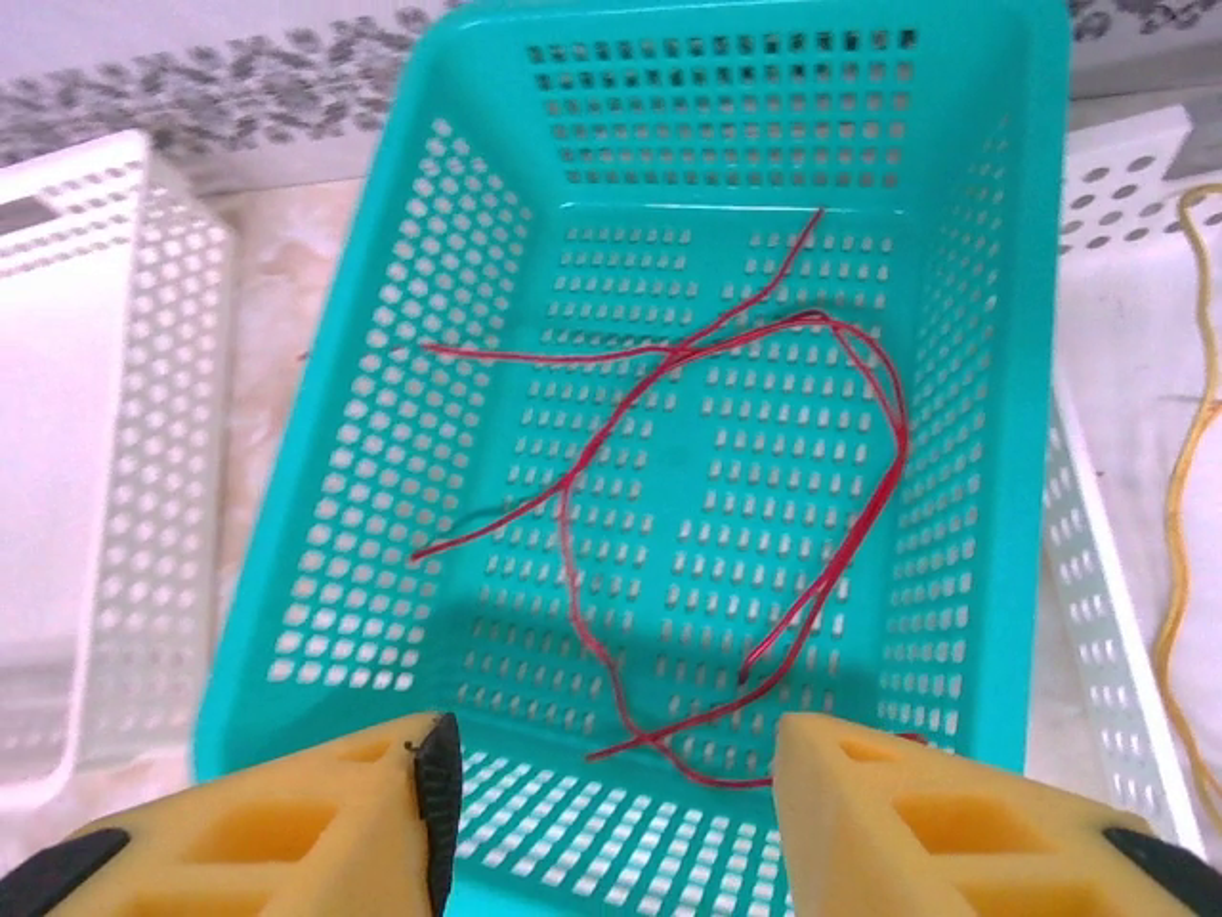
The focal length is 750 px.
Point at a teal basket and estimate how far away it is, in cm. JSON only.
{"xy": [365, 537], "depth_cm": 31.4}
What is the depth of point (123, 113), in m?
0.426
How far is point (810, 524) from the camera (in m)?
0.331
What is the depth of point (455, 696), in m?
0.348
